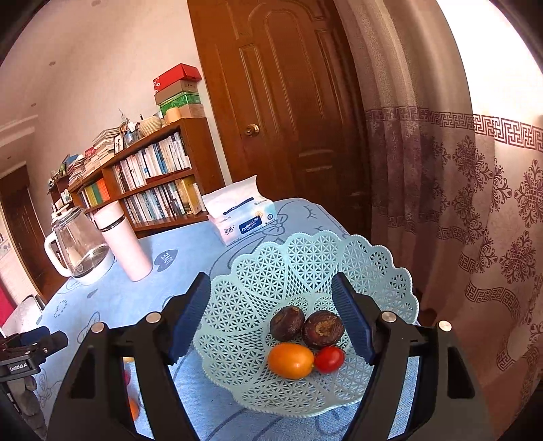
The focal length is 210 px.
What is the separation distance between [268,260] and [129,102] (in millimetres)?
1478

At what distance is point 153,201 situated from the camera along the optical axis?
47.61 inches

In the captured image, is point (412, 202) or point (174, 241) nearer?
point (174, 241)

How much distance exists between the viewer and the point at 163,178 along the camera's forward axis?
103.6 cm

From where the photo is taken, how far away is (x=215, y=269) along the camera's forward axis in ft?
1.11

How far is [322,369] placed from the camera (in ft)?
0.47

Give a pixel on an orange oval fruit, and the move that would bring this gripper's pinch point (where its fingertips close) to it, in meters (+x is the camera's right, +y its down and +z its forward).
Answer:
(291,360), offset (0.017, 0.080, 0.018)

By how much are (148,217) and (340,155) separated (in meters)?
1.30

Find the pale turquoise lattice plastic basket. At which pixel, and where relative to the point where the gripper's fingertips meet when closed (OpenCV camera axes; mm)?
[305,258], offset (46, 11, 140)

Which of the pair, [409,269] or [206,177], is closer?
[409,269]

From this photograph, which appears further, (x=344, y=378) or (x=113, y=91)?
(x=113, y=91)

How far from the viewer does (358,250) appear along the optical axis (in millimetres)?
231

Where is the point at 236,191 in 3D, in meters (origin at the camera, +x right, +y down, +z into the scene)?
(-0.067, -0.063, 0.423)

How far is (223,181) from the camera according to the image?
119.9cm

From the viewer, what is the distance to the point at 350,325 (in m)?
0.08

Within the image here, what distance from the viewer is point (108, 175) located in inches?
44.94

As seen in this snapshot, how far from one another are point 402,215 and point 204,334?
76.2 cm

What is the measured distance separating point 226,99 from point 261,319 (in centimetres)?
112.4

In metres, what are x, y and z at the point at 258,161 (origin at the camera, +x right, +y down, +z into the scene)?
(-0.061, -0.336, 1.130)

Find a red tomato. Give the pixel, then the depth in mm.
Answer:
[329,358], 146 mm
